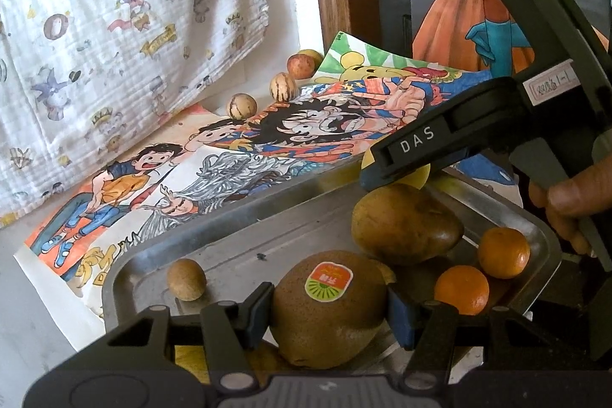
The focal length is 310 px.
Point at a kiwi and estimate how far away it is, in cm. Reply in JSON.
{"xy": [322, 324], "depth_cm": 11.9}
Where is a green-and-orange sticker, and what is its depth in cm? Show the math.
Location: (327, 283)
Opposite edges: (311, 272), (344, 292)
Apparent size = sqrt((344 - 311)**2 + (292 - 272)**2) = 39 px
Physical size ~ 1.7 cm
Distance from the camera = focal length * physical size / apparent size = 310 * 1.7 / 39 = 13.5 cm
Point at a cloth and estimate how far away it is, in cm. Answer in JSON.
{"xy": [113, 22], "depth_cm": 28.9}
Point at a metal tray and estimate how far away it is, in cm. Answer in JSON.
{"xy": [247, 244], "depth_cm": 23.2}
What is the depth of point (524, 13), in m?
0.104
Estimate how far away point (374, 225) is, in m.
0.193
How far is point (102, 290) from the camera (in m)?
0.180
